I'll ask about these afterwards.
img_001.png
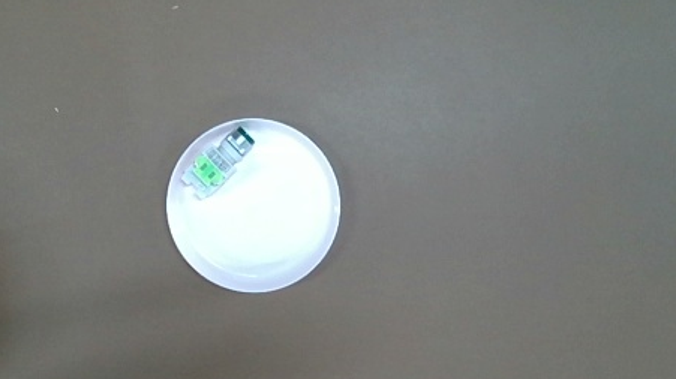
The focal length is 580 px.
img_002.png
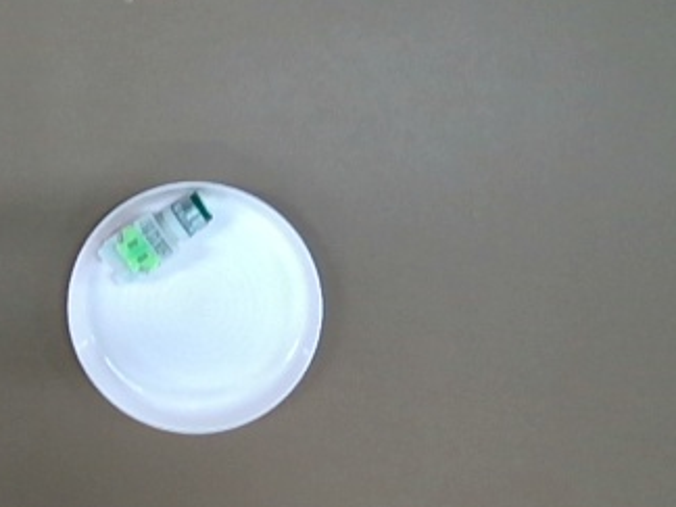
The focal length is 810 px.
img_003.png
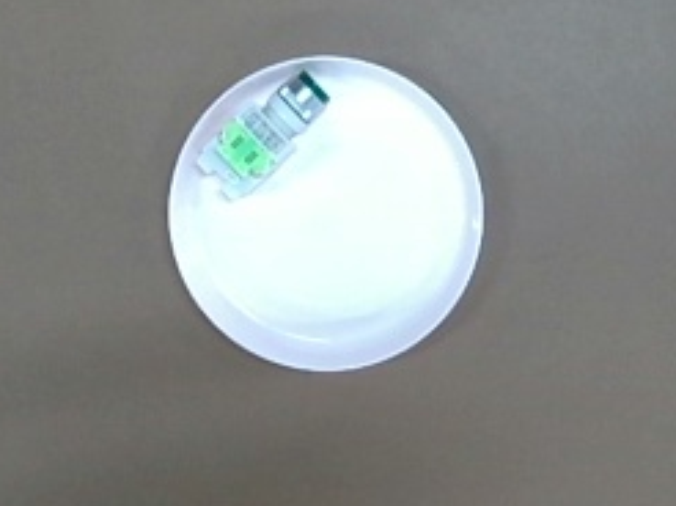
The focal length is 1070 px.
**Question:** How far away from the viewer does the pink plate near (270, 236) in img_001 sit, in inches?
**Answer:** Looking through the camera, the pink plate near (270, 236) in img_001 is about 25.0 inches away.

